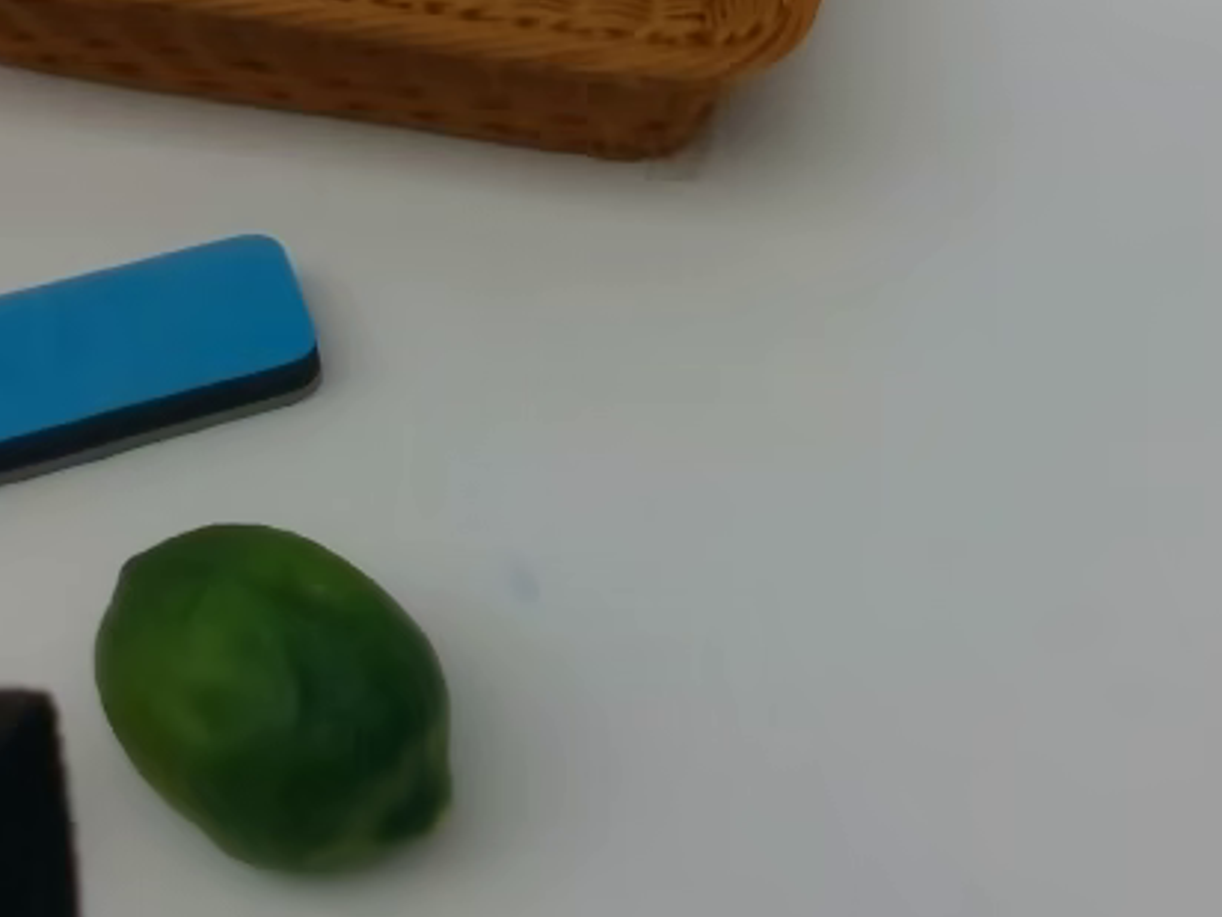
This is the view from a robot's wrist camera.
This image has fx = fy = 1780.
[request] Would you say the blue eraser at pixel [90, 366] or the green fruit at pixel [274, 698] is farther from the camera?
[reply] The blue eraser.
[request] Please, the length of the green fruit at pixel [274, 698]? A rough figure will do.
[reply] ~8 centimeters.
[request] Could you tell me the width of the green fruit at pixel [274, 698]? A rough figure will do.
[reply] ~6 centimeters.
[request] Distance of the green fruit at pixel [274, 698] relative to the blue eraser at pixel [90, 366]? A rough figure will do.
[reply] ~14 centimeters.
